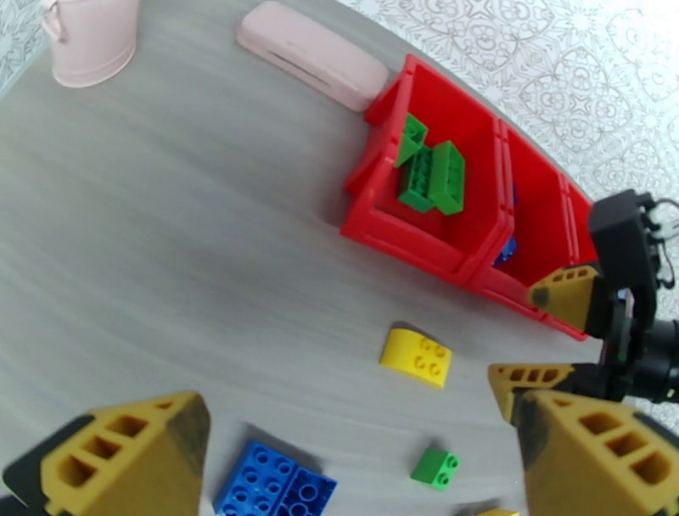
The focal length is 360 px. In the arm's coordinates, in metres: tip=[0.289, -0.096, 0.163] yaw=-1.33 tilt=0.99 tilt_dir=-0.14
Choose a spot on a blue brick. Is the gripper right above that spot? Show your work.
Blue brick: at (262, 473)
Going straight down, the gripper lands at: (243, 399)
Error right in the picture ≈ 0.009 m
Error up in the picture ≈ -0.051 m
Picture right, in the arm's axes = (cos(yaw), sin(yaw)) = (cos(-1.33), sin(-1.33)) = (0.238, -0.971)
Picture up, in the arm's axes = (-sin(yaw), cos(yaw)) = (0.971, 0.238)
Move = error right × picture right + error up × picture up = 0.009 × (0.238, -0.971) + (-0.051) × (0.971, 0.238) = (-0.047, -0.021) m
New position = tip + move = (0.289, -0.096) + (-0.047, -0.021) = (0.242, -0.117) m
Distance to move = √((-0.047)² + (-0.021)²) = 0.051 m
Lined up (within 0.02 m)? 0.051 ≥ 0.02, so no
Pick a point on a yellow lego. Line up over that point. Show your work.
Yellow lego: at (411, 353)
Going straight down, the gripper lands at: (243, 399)
Error right in the picture ≈ 0.124 m
Error up in the picture ≈ 0.039 m
Picture right, in the arm's axes = (cos(yaw), sin(yaw)) = (cos(-1.33), sin(-1.33)) = (0.238, -0.971)
Picture up, in the arm's axes = (-sin(yaw), cos(yaw)) = (0.971, 0.238)
Move = error right × picture right + error up × picture up = 0.124 × (0.238, -0.971) + 0.039 × (0.971, 0.238) = (0.067, -0.111) m
New position = tip + move = (0.289, -0.096) + (0.067, -0.111) = (0.356, -0.207) m
Distance to move = √(0.067² + (-0.111)²) = 0.130 m
Already lined up (within 0.02 m)? 0.130 ≥ 0.02, so no
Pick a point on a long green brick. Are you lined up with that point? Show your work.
Long green brick: at (416, 172)
Going straight down, the gripper lands at: (243, 399)
Error right in the picture ≈ 0.132 m
Error up in the picture ≈ 0.201 m
Picture right, in the arm's axes = (cos(yaw), sin(yaw)) = (cos(-1.33), sin(-1.33)) = (0.238, -0.971)
Picture up, in the arm's axes = (-sin(yaw), cos(yaw)) = (0.971, 0.238)
Move = error right × picture right + error up × picture up = 0.132 × (0.238, -0.971) + 0.201 × (0.971, 0.238) = (0.227, -0.080) m
New position = tip + move = (0.289, -0.096) + (0.227, -0.080) = (0.516, -0.176) m
Distance to move = √(0.227² + (-0.080)²) = 0.241 m
Lined up (within 0.02 m)? 0.241 ≥ 0.02, so no
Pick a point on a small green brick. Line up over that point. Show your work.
Small green brick: at (446, 183)
Going straight down, the gripper lands at: (243, 399)
Error right in the picture ≈ 0.144 m
Error up in the picture ≈ 0.179 m
Picture right, in the arm's axes = (cos(yaw), sin(yaw)) = (cos(-1.33), sin(-1.33)) = (0.238, -0.971)
Picture up, in the arm's axes = (-sin(yaw), cos(yaw)) = (0.971, 0.238)
Move = error right × picture right + error up × picture up = 0.144 × (0.238, -0.971) + 0.179 × (0.971, 0.238) = (0.208, -0.097) m
New position = tip + move = (0.289, -0.096) + (0.208, -0.097) = (0.497, -0.193) m
Distance to move = √(0.208² + (-0.097)²) = 0.230 m
Already lined up (within 0.02 m)? 0.230 ≥ 0.02, so no
